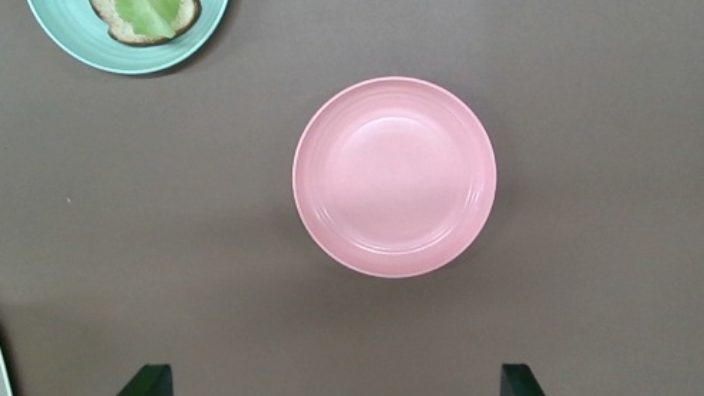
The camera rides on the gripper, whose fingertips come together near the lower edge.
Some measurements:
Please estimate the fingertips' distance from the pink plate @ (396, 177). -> 15.9 in.
